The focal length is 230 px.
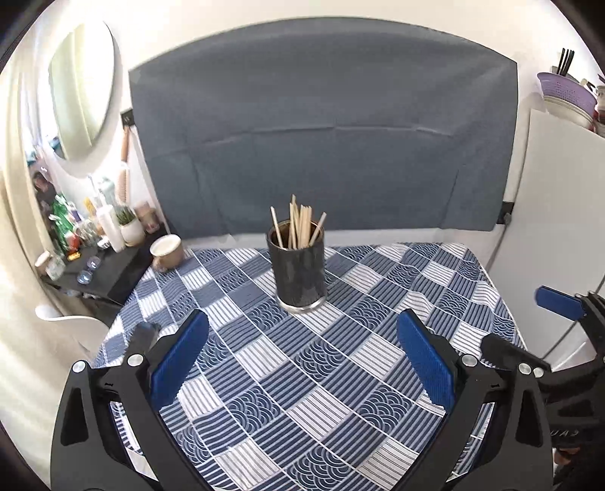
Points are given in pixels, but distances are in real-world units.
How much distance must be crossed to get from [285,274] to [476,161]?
24.76 inches

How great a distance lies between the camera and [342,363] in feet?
1.210

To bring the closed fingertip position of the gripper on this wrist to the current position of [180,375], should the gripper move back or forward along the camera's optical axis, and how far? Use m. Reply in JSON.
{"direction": "back", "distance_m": 0.054}

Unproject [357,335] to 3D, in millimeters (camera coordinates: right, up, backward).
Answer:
(106, -172, -415)

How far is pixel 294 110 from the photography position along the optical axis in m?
0.496

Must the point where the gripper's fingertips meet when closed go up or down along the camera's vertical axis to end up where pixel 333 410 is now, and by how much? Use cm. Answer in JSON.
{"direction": "down", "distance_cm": 22.5}

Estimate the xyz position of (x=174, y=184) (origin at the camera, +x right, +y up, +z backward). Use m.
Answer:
(-0.396, 0.192, -0.630)

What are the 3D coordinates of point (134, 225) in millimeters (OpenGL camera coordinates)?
(-536, 66, -602)

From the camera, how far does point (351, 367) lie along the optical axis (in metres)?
0.361

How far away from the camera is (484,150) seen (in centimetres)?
48.6

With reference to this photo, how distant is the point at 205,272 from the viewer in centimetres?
59.3

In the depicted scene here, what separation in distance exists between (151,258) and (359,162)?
695mm

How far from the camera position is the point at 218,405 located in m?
0.307

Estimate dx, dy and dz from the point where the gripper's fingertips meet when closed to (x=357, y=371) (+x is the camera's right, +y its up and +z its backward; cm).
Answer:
(9.7, -18.3, -22.2)

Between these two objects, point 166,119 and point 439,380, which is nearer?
point 439,380

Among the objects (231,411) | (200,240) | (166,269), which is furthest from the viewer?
(200,240)

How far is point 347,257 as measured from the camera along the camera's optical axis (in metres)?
0.606

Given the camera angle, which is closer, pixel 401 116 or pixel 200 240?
pixel 401 116

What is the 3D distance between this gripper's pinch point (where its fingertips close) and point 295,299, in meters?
0.335

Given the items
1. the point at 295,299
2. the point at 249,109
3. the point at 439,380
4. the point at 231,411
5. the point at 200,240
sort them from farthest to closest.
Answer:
the point at 200,240 → the point at 249,109 → the point at 295,299 → the point at 231,411 → the point at 439,380

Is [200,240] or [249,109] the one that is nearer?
[249,109]

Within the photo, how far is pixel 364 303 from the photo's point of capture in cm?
47.7

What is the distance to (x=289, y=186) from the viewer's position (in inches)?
24.43

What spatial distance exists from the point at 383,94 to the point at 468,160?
1.035 ft

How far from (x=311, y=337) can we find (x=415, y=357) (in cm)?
35.9

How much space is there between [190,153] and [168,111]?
5.90 inches

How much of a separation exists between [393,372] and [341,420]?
124 mm
